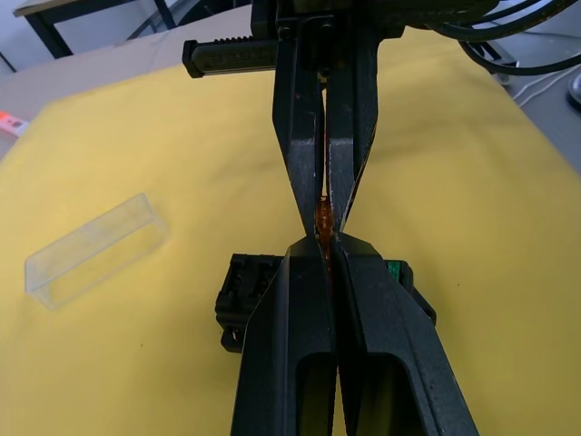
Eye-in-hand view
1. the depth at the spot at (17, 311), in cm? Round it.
24 centimetres.
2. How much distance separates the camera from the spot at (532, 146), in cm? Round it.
23 centimetres.
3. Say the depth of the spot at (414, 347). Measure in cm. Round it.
6 centimetres.
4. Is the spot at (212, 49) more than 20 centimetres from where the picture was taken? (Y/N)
N.
